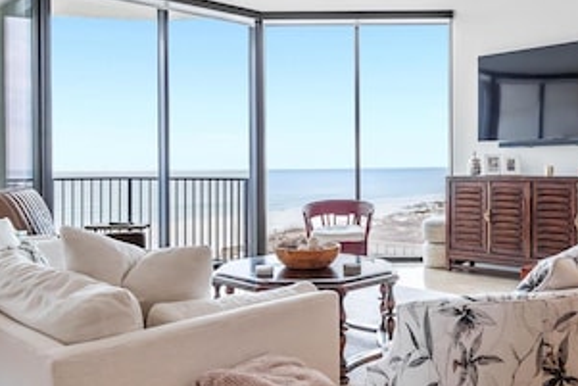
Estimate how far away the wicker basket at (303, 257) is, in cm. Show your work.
Endpoints: (275, 255), (339, 253)
True size: about 35.2 cm
Size in the image = sqrt((339 - 275)^2 + (255 - 253)^2) = 64 px
Focal length: about 690 px
Distance = focal length * true size / size in the image = 690 * 35.2 / 64 = 379.5 cm
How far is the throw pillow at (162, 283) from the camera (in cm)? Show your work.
Endpoints: (123, 287), (212, 256)
True size: about 29.5 cm
Size in the image = sqrt((212 - 123)^2 + (287 - 256)^2) = 94 px
Distance = focal length * true size / size in the image = 690 * 29.5 / 94 = 216.5 cm
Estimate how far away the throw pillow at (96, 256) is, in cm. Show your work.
Endpoints: (59, 230), (139, 259)
True size: about 27.0 cm
Size in the image = sqrt((139 - 59)^2 + (259 - 230)^2) = 85 px
Distance = focal length * true size / size in the image = 690 * 27.0 / 85 = 219.2 cm
